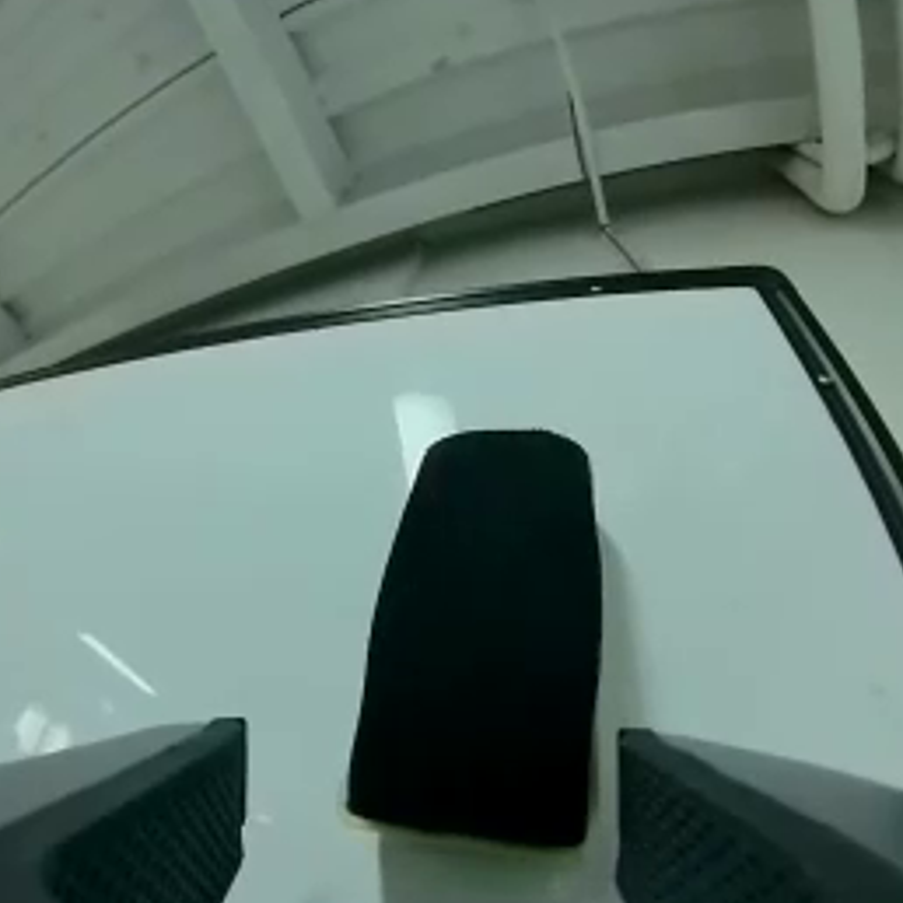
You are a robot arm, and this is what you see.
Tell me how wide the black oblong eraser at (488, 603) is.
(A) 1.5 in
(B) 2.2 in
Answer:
B
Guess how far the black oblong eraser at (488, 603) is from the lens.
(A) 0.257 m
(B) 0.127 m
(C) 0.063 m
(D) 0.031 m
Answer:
B
